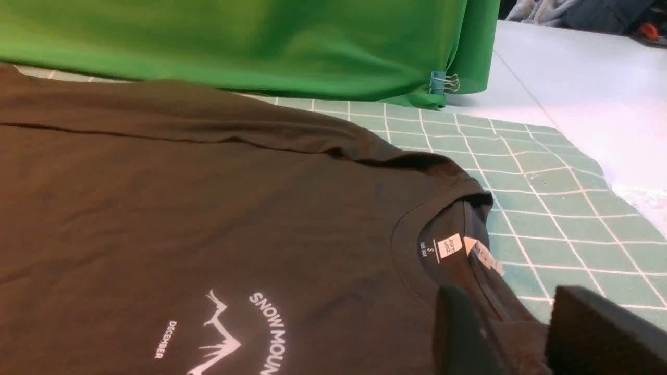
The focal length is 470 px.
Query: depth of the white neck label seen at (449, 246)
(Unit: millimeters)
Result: About 424mm
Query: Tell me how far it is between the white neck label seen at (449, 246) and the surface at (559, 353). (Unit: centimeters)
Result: About 32.2cm
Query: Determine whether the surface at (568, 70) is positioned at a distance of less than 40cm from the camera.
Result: No
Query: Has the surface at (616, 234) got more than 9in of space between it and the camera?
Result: Yes
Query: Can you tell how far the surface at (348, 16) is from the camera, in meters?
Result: About 0.614m
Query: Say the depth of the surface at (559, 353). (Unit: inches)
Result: About 4.2in
